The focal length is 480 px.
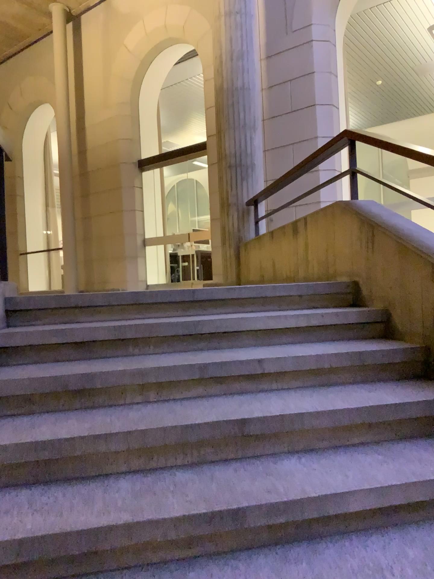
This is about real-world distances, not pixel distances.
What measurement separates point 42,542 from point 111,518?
0.60 ft

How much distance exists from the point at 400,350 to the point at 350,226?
933mm

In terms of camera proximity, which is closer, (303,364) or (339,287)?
(303,364)

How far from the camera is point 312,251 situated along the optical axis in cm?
348

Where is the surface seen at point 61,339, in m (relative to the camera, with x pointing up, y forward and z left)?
(-0.27, 2.30, 0.74)

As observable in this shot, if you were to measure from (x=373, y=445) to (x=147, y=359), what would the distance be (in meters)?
0.97

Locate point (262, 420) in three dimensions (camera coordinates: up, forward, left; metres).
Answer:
(-0.50, 1.74, -0.17)

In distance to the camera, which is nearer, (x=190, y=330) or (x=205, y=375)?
(x=205, y=375)

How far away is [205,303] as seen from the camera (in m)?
2.67

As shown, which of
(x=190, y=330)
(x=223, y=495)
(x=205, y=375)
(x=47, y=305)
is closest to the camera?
(x=223, y=495)

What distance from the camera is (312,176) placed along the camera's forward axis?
3781 millimetres

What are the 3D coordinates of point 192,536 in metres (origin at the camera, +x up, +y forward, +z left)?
(-0.72, 1.37, 0.07)

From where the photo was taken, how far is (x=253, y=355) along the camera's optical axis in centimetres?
208

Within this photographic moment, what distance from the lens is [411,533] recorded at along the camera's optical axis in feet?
4.73

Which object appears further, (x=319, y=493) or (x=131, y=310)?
(x=131, y=310)

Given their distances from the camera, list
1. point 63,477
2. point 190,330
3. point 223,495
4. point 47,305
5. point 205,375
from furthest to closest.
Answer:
point 47,305 > point 190,330 > point 205,375 > point 63,477 > point 223,495

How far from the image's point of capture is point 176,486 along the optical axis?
1489 millimetres

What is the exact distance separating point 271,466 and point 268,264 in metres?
2.92

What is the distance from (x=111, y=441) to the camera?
1638 millimetres

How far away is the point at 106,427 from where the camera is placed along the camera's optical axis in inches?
64.4

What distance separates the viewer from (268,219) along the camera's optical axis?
4562mm

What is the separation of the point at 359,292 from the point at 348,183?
739mm

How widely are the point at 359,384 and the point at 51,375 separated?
1.30 m
